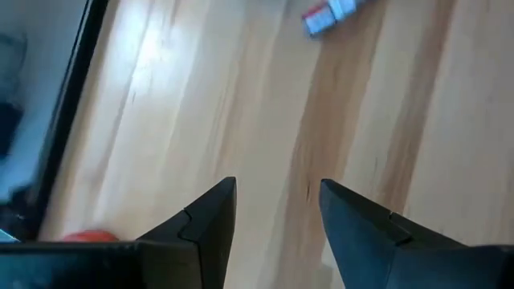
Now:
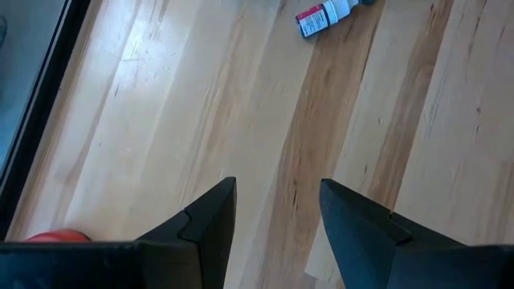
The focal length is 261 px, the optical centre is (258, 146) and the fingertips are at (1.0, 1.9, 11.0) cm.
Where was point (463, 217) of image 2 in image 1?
[476, 208]
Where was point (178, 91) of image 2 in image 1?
[191, 94]
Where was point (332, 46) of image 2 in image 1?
[339, 43]
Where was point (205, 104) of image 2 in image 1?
[217, 106]
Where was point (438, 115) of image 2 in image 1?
[446, 106]
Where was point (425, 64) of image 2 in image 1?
[432, 56]
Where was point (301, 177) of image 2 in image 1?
[313, 173]
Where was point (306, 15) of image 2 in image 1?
[312, 14]
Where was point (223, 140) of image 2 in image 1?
[236, 140]
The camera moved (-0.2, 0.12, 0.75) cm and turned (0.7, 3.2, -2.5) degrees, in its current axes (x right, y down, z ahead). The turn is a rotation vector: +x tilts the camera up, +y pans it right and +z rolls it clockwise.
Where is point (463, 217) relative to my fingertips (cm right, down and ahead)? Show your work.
Same point in image 1: (476, 208)
Lens distortion: small
With the camera's turn undone = (476, 208) rotated by (-0.7, -3.2, 2.5) degrees = (450, 217)
Disparity in x = 450 - 463 = -13 px
Pixels from centre = 450 - 258 = 192 px
Depth = (focal length × move right - pixels from centre × move ahead) / disparity = (261 × (-0.2) - 192 × 0.75) / (-13) = (-52.2 - 144) / (-13) = -196.2 / (-13) = 15.1 cm
Right of the camera ≈ 12.0 cm
Down from the camera ≈ 4.2 cm
From the fingertips = (right, down, depth) - fingertips = (12.0, 4.2, 15.1) - (1.0, 1.9, 11.0) = (11.0, 2.3, 4.1) cm
Between the fingers? no
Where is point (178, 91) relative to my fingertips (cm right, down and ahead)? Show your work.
Same point in image 1: (191, 94)
Lens distortion: small
With the camera's turn undone = (191, 94) rotated by (-0.7, -3.2, 2.5) degrees = (178, 93)
Disparity in y = 93 - 91 = 2 px, too small to triangulate
Estimated depth ≈ 26.0 cm
Right of the camera = (x - centre x) × depth / focal length = (178 - 258) × 26.0 / 261 = -8.0 cm
Down from the camera = (y - centre y) × depth / focal length = (91 - 146) × 26.0 / 261 = -5.5 cm
From the fingertips = (right, down, depth) - fingertips = (-8.0, -5.5, 26.0) - (1.0, 1.9, 11.0) = (-9.0, -7.4, 15.0) cm
Between the fingers? no
